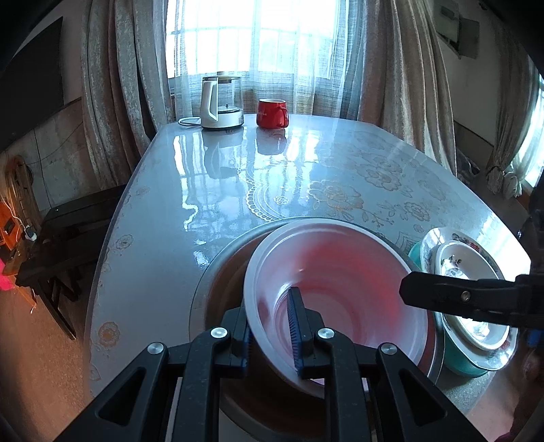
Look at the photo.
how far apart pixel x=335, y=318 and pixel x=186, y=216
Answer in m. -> 0.211 m
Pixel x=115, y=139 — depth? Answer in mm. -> 739 mm
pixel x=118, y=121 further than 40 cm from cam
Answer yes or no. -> yes
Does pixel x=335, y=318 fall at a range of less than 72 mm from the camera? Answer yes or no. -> no
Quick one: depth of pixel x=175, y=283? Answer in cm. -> 18.2 cm
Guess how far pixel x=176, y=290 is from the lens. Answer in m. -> 0.176 m
